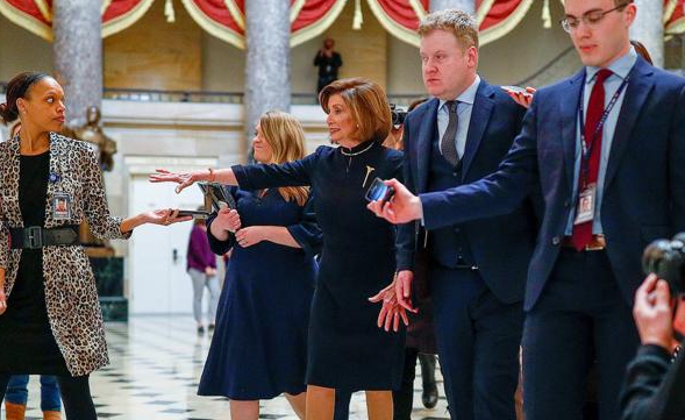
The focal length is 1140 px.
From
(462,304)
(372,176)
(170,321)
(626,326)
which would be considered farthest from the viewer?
(170,321)

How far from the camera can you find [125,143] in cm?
2078

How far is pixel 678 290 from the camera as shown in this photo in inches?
83.6

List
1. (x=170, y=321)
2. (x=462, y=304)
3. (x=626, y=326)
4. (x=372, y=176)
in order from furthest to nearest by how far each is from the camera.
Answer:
(x=170, y=321), (x=372, y=176), (x=462, y=304), (x=626, y=326)

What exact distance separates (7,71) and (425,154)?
19.8 m

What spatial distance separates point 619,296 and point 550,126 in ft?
1.71

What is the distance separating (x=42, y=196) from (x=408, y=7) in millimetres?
14767

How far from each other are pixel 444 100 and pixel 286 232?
4.60ft

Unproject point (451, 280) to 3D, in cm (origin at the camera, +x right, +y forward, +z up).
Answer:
(36, 375, -23)

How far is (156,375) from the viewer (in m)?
9.91

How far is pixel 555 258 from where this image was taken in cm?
300

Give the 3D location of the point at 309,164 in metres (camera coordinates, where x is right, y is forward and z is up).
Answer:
(-0.13, 4.72, 0.19)

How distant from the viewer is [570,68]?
22.1 meters

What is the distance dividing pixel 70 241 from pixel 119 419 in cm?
277

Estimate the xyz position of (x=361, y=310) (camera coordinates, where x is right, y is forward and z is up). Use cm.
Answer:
(7, 455, -40)

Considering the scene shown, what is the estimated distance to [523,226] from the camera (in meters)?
3.78

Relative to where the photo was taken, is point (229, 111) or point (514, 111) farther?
point (229, 111)

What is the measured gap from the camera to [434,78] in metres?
3.89

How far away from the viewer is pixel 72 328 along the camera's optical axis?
4.48m

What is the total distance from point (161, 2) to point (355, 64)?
409cm

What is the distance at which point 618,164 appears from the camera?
2947 millimetres

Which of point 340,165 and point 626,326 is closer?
point 626,326

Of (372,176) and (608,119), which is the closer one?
(608,119)
